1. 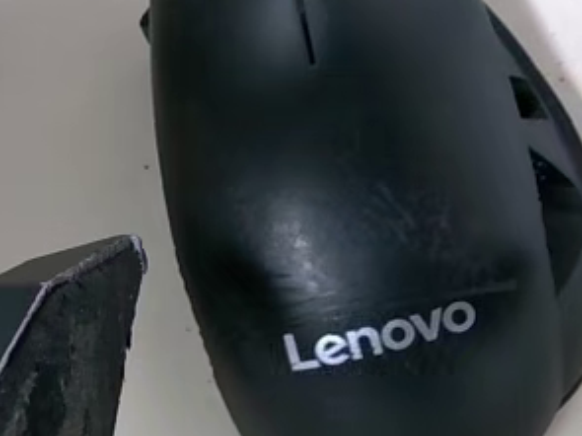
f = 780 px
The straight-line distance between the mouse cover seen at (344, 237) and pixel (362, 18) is four centimetres.
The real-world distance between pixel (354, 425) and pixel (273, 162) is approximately four centimetres.
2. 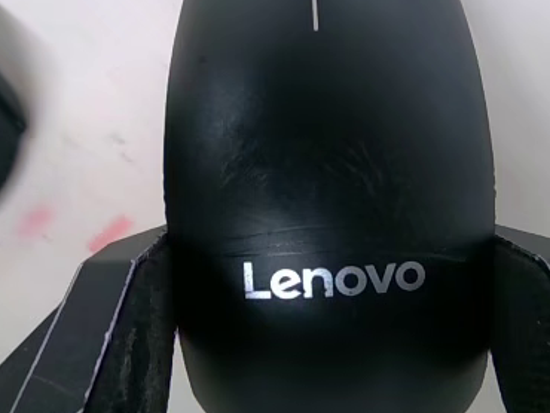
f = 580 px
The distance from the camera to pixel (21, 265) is fourteen centimetres.
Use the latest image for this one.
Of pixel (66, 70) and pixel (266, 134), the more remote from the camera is pixel (66, 70).
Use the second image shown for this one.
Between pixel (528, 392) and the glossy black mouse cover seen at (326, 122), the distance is five centimetres.
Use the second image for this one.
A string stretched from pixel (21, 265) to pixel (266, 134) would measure nine centimetres.
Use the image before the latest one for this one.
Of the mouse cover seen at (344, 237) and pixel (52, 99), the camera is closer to the mouse cover seen at (344, 237).
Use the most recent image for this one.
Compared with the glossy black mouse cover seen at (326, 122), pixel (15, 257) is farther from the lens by six centimetres.
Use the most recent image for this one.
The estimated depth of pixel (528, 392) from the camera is eight centimetres.
